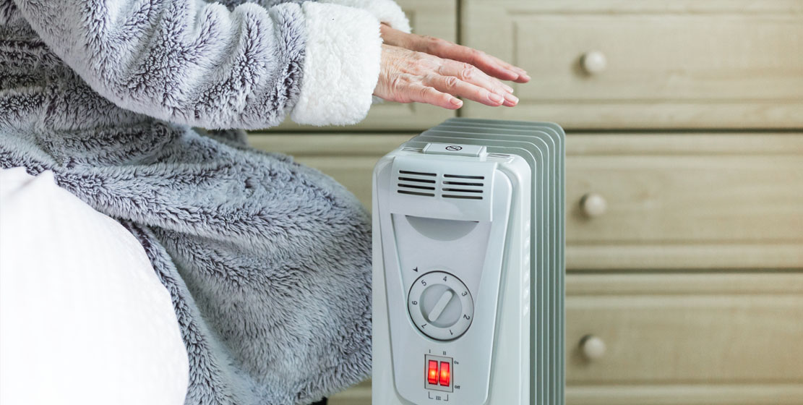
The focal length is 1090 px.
Question: Would the thermostat dial seen at (440, 305) go between two walls 0.03 meters apart? (yes/no)
Answer: no

Question: What's the distance from my viewpoint to the thermostat dial seen at (440, 305)? Tell me briefly.
Answer: From the viewpoint of this photo, the thermostat dial seen at (440, 305) is 0.988 meters away.

